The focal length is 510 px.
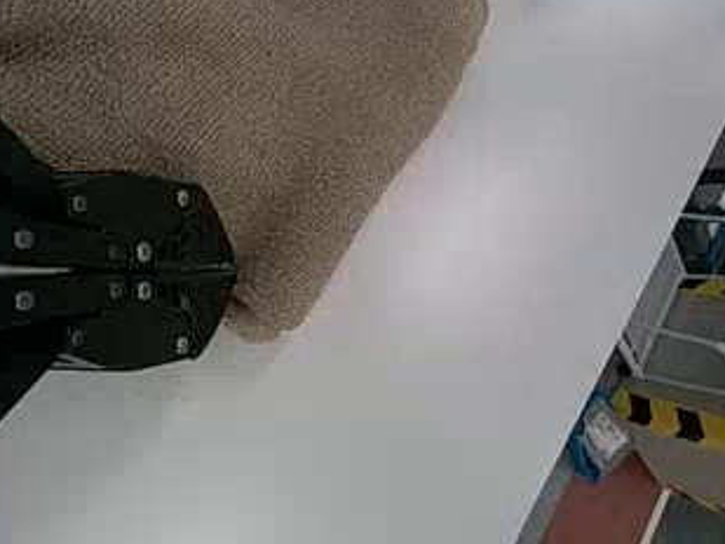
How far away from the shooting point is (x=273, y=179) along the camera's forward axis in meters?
0.217

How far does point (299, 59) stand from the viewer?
214 mm

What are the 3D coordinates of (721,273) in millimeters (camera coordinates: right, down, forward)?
(1568, 6, 2093)

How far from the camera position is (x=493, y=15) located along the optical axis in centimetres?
30.9

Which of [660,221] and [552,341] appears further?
[660,221]

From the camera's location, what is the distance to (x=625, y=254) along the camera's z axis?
429 millimetres

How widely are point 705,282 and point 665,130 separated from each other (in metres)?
2.032

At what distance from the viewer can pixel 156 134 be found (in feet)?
0.627

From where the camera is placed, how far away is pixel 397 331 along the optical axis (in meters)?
0.291

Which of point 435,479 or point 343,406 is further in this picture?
point 435,479

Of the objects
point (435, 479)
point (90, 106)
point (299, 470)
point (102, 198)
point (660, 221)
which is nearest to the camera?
point (102, 198)

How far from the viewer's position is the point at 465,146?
0.308 metres

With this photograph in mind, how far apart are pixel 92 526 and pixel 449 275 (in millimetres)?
213

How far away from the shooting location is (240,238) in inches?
8.47

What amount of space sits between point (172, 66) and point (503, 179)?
0.214 metres

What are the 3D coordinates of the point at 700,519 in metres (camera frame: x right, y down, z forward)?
(1.940, 1.426, 2.766)

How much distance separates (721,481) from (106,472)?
242.4 centimetres

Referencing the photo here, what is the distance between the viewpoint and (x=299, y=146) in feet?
0.724

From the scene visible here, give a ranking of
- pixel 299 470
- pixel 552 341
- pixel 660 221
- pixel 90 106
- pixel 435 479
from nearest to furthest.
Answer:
pixel 90 106 < pixel 299 470 < pixel 435 479 < pixel 552 341 < pixel 660 221

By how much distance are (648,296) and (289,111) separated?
210.8 centimetres

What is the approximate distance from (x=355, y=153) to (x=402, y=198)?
6.6 cm

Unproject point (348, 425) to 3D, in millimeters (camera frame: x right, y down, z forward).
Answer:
(-7, 83, 278)

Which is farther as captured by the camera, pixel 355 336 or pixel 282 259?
pixel 355 336
